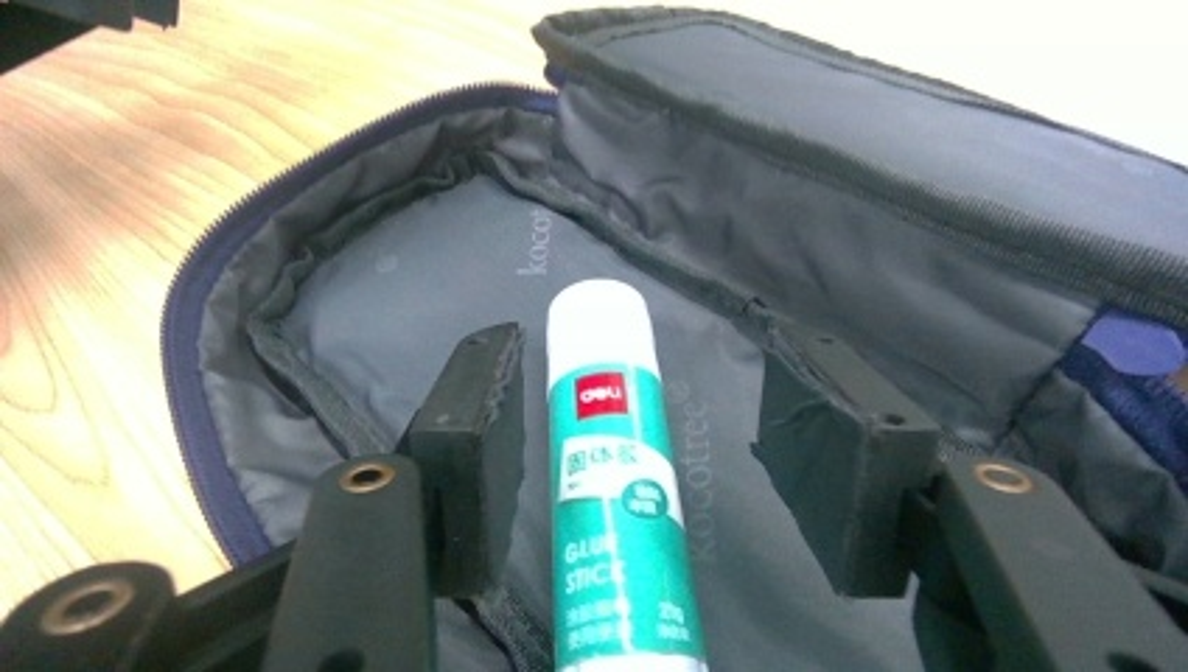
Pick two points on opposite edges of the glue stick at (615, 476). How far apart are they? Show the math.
Actual size ≈ 1.9 cm
Opposite edges: (549, 478), (672, 475)
Size in pixels = √((672 − 549)² + (478 − 475)²) = 123 px
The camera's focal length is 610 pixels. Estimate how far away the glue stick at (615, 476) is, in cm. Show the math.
Depth = focal length × actual size ÷ size in pixels = 610 × 1.9 ÷ 123 = 9.4 cm
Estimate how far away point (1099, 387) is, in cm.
11.0
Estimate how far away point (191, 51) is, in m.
0.318
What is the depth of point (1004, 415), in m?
0.126
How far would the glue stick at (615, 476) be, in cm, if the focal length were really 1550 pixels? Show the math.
Depth = focal length × actual size ÷ size in pixels = 1550 × 1.9 ÷ 123 = 23.9 cm
